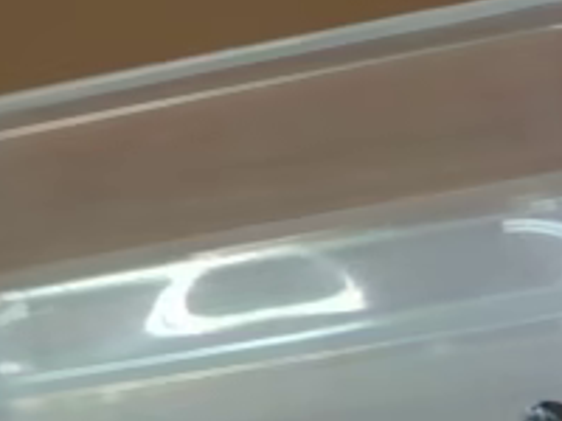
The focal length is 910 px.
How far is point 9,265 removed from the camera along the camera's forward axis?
0.428 meters

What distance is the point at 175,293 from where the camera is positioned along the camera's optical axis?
0.426m

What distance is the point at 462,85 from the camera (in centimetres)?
41.7

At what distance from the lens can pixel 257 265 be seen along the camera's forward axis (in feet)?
1.431

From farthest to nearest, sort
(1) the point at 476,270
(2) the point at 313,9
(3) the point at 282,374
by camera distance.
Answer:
(2) the point at 313,9 > (1) the point at 476,270 > (3) the point at 282,374

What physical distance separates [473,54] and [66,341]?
215 millimetres

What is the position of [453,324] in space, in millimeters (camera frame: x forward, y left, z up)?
(247, -41, -28)

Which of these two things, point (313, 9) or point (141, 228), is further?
point (313, 9)

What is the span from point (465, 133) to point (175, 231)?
13.7 centimetres

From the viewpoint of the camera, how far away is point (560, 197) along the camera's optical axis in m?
0.452

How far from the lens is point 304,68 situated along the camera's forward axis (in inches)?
15.90

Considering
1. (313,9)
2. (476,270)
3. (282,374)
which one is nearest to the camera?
(282,374)

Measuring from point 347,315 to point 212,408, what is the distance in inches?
6.16

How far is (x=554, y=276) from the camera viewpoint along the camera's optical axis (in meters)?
0.411

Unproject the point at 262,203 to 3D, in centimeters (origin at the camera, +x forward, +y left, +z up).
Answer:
(43.7, 1.0, 0.4)

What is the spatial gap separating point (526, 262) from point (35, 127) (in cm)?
21.7

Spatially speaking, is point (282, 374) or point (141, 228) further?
point (141, 228)

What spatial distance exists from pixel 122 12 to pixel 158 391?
1.312ft

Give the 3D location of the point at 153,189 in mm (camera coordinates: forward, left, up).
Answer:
(421, 59, 10)

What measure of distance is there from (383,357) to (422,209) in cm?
20.9

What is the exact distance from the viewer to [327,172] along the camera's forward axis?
1.421 feet

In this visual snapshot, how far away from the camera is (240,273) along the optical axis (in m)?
0.433

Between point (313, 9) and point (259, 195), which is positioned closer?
point (259, 195)
